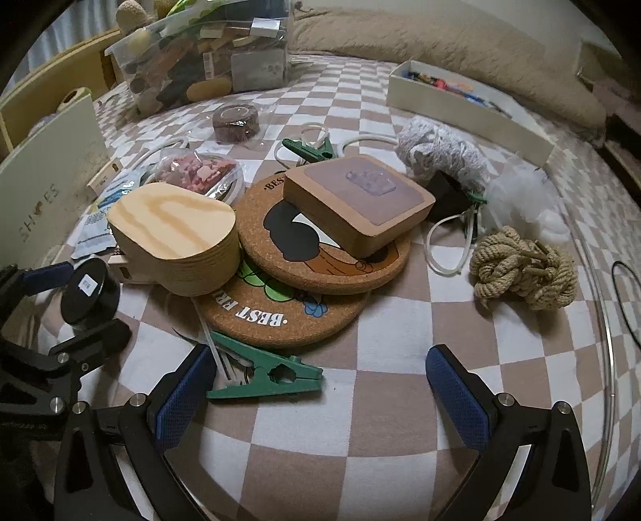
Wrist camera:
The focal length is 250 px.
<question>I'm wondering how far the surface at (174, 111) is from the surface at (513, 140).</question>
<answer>About 55.3 cm.</answer>
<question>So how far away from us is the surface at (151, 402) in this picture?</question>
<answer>Depth: 6.0 cm.</answer>
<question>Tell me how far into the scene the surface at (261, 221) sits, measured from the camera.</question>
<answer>11.7 cm or so.</answer>
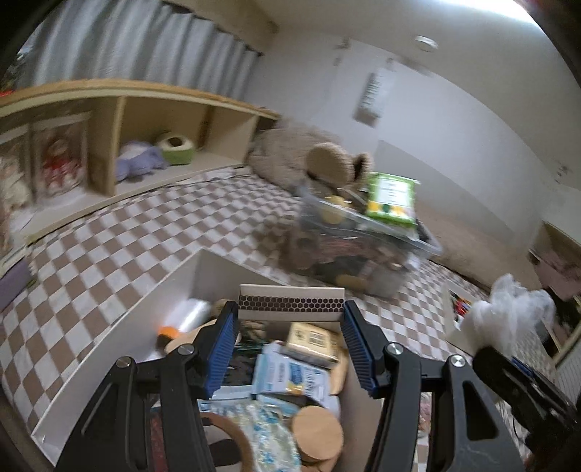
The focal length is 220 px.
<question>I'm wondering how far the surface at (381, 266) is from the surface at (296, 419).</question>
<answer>About 41.9 cm.</answer>
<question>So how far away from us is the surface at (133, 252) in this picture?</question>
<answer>Depth: 35.1 cm.</answer>
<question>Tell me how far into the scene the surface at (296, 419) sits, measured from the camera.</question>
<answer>17.3 cm or so.</answer>
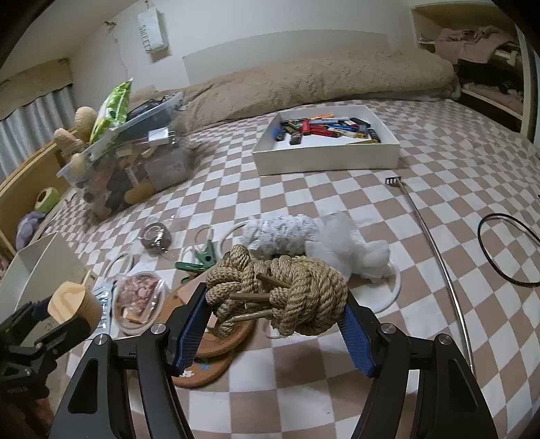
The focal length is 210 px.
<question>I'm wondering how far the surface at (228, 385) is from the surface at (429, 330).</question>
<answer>About 17.8 cm.</answer>
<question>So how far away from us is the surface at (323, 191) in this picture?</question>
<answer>Depth: 31.9 cm.</answer>
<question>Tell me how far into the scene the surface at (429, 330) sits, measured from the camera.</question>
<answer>12.6 cm or so.</answer>
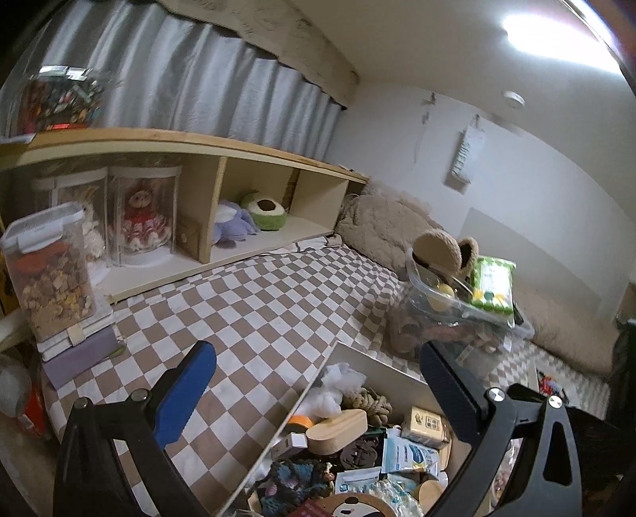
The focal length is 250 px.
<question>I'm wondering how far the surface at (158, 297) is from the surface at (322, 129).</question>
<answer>About 119.7 cm.</answer>
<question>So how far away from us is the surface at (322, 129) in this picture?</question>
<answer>Depth: 118.5 cm.</answer>
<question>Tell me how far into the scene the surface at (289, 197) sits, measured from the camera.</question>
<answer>114.6 cm or so.</answer>
